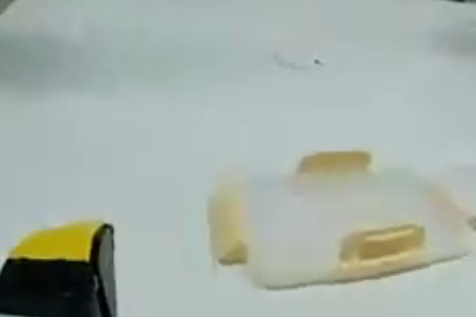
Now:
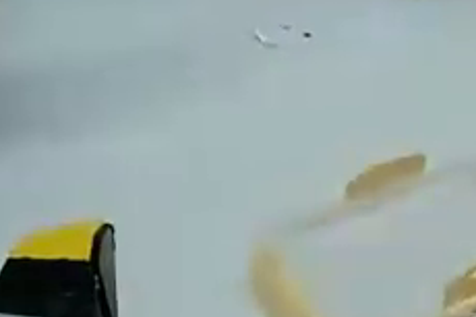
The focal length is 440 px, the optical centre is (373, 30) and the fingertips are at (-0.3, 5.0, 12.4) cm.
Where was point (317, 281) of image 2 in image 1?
[256, 222]
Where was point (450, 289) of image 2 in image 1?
[347, 242]
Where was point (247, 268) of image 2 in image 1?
[205, 202]
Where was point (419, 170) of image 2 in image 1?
[363, 166]
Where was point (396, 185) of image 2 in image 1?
[341, 171]
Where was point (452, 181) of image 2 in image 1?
[391, 182]
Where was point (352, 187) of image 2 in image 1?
[304, 163]
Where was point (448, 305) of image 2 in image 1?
[345, 257]
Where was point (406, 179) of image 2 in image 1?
[351, 170]
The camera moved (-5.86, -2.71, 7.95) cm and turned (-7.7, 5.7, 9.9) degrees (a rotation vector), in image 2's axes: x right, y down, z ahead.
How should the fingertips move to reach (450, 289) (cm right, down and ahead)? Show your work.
Match in image 1: (347, 242)
Lens distortion: too large to triangulate
Estimated depth ~ 18.9 cm
Right of the camera ~ 3.8 cm
Down from the camera ~ 12.9 cm
Offset = (right, down, depth) - fingertips = (3.8, 12.9, 18.9) - (-0.3, 5.0, 12.4) = (4.1, 7.9, 6.5) cm
Between the fingers? no
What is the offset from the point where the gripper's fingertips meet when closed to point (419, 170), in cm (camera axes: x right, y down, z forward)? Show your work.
Match in image 1: (363, 166)
Lens distortion: small
Without the rotation = (363, 166) rotated by (7.7, -5.7, -9.9) degrees = (338, 108)
Parallax in x = 338 - 419 = -81 px
Pixels from centre = 338 - 373 = -35 px
Depth = (focal length * move right - pixels from centre * move ahead) / parallax = (440 * (-5.86) - (-35) * 7.95) / (-81) = (-2578.4 - (-278.25)) / (-81) = -2300.15 / (-81) = 28.4 cm
Right of the camera ~ 3.1 cm
Down from the camera ~ 9.5 cm
Offset = (right, down, depth) - fingertips = (3.1, 9.5, 28.4) - (-0.3, 5.0, 12.4) = (3.4, 4.5, 16.0) cm
Between the fingers? no
